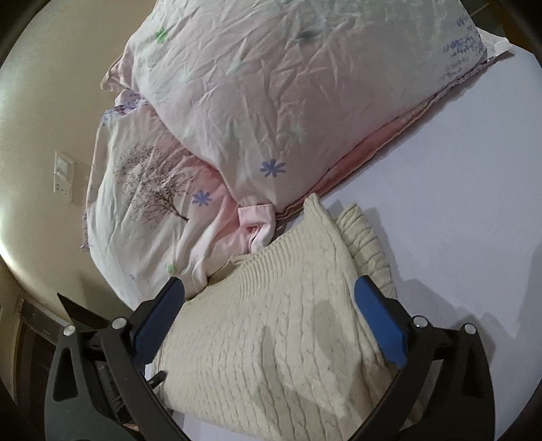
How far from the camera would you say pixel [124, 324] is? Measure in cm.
Around 6.5 centimeters.
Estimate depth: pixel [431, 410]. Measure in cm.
Estimated at 4.1 centimeters.
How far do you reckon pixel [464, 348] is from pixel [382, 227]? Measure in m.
Around 0.154 meters.
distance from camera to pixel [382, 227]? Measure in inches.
The camera is 7.8 inches from pixel [382, 227].
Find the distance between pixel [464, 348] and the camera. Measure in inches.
The depth is 2.1 inches.
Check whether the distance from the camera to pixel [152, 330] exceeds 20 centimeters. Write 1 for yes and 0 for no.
0
